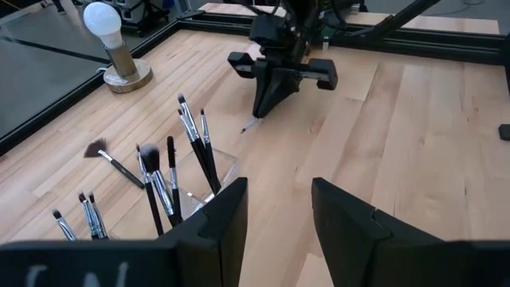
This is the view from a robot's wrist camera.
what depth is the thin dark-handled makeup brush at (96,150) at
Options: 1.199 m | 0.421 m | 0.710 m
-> 0.421 m
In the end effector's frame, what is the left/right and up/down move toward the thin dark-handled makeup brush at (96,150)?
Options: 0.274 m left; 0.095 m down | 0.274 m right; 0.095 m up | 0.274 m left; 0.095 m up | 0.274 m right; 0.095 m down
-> 0.274 m left; 0.095 m down
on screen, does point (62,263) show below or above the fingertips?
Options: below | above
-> below
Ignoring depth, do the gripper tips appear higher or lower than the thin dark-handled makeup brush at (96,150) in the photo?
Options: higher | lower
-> lower
